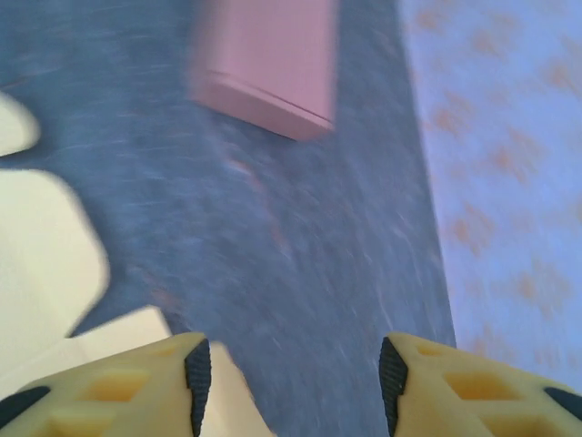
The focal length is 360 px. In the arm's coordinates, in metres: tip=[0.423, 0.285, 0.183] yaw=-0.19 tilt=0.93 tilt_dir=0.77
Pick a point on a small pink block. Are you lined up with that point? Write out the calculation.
Small pink block: pixel (265, 54)
Going straight down, the gripper lands at: (145, 328)
Error right in the image ≈ 0.058 m
Error up in the image ≈ 0.192 m
Image right, in the arm's axes = (cos(yaw), sin(yaw)) = (cos(-0.19), sin(-0.19)) = (0.982, -0.189)
Image up, in the arm's axes = (-sin(yaw), cos(yaw)) = (0.189, 0.982)
Move = error right × image right + error up × image up = 0.058 × (0.982, -0.189) + 0.192 × (0.189, 0.982) = (0.093, 0.178) m
New position = tip + move = (0.423, 0.285) + (0.093, 0.178) = (0.516, 0.463) m
Distance to move = √(0.093² + 0.178²) = 0.201 m
Lined up (within 0.02 m)? 0.201 ≥ 0.02, so no
